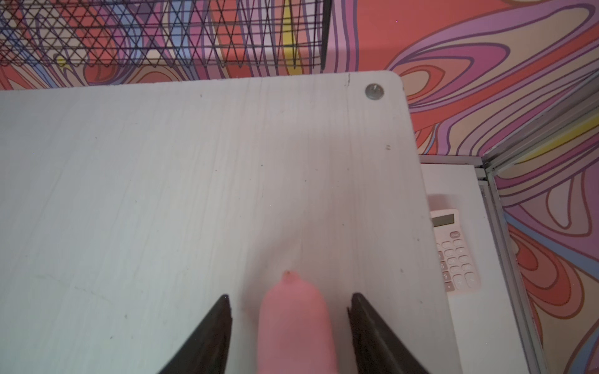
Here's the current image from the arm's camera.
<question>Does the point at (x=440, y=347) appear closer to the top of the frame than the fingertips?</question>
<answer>no</answer>
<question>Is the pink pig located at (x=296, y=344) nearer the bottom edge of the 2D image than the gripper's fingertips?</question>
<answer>yes</answer>
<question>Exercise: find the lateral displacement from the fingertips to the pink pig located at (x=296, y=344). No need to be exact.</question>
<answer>2 mm right</answer>
